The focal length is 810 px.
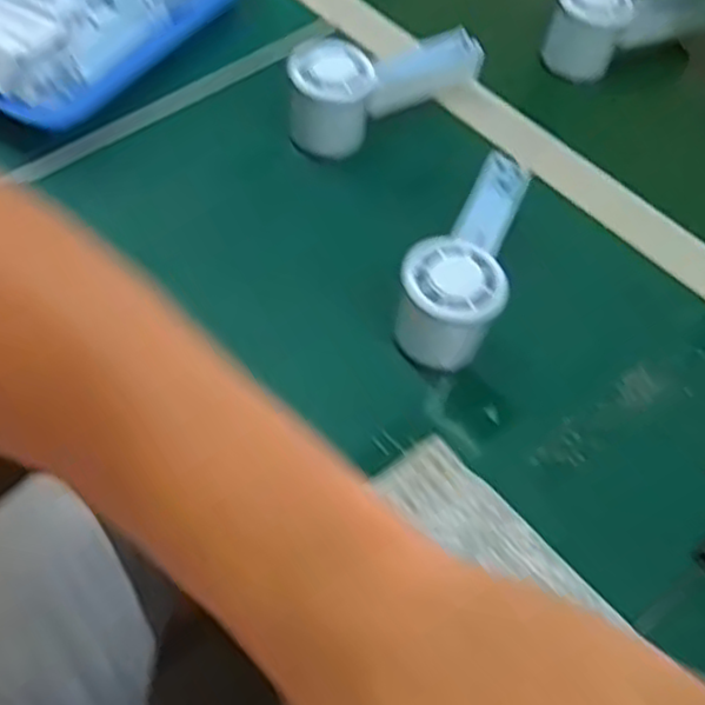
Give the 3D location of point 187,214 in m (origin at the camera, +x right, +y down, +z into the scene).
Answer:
(-0.117, -0.098, 0.570)

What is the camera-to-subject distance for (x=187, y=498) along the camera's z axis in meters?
0.224

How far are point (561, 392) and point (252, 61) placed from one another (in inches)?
13.79

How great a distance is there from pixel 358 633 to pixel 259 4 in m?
0.574

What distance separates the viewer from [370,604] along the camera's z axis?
193mm

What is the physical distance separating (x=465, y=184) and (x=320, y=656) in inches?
16.27

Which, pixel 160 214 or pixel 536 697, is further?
pixel 160 214

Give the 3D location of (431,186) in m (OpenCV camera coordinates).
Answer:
(0.054, -0.115, 0.564)

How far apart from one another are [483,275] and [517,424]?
90mm

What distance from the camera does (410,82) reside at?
0.592 m

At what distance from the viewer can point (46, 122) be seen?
55.6 centimetres

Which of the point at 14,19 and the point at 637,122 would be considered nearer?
the point at 14,19

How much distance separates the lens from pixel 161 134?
0.591 meters

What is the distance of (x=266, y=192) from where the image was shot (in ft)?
1.914

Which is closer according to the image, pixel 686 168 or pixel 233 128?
pixel 233 128

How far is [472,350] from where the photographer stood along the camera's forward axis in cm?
48.9

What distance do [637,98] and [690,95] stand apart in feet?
0.265

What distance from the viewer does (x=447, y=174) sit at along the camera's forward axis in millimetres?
561

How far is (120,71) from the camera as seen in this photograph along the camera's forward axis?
585 mm

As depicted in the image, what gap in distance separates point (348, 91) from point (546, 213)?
0.557 feet

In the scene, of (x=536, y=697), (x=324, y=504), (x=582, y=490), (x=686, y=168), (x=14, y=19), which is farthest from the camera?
(x=686, y=168)

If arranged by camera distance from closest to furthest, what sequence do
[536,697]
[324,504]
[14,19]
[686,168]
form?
1. [536,697]
2. [324,504]
3. [14,19]
4. [686,168]

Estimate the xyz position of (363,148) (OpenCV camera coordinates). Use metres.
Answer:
(0.008, -0.149, 0.593)
